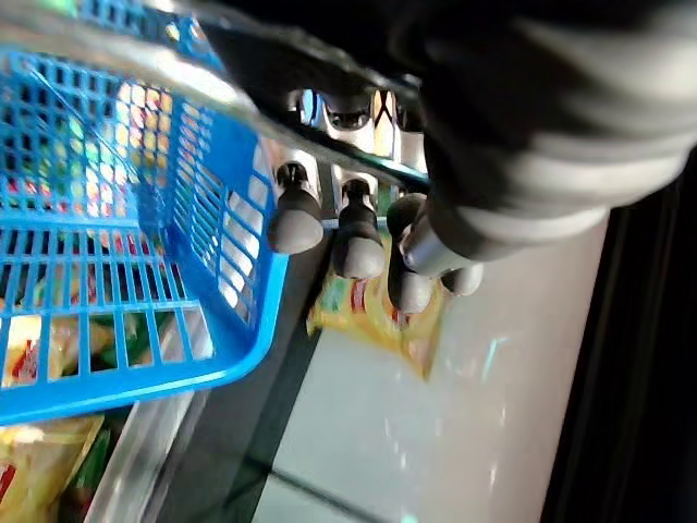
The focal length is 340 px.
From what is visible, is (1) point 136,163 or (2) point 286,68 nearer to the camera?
(2) point 286,68

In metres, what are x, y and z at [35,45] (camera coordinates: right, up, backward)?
(-0.064, 0.047, -0.066)

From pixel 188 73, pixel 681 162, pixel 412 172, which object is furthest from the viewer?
pixel 412 172

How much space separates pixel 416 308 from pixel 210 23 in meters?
0.094

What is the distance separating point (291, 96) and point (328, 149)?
17 millimetres

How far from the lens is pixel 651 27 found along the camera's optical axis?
0.128 feet

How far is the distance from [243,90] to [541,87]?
0.221ft

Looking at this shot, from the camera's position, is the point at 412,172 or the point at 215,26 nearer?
the point at 215,26

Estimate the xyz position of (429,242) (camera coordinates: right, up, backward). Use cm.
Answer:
(2.0, 1.1, -9.3)

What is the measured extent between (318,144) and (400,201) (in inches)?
1.76

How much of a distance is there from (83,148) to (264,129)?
1.048ft

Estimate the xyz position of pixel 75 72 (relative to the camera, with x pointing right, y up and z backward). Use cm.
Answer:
(-22.9, 17.1, -27.7)

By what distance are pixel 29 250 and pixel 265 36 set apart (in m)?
0.360

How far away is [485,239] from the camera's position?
7.6 cm

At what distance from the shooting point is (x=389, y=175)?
111 millimetres

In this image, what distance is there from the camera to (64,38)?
6.6 cm

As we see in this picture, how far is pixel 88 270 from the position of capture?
306 millimetres

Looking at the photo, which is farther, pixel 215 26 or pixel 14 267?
pixel 14 267

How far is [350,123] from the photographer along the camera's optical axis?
0.108 m

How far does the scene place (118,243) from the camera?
0.338 m

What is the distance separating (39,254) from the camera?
0.937ft

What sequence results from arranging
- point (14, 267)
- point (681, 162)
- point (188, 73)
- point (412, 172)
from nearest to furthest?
point (681, 162)
point (188, 73)
point (412, 172)
point (14, 267)

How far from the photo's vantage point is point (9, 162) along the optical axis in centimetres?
28.6
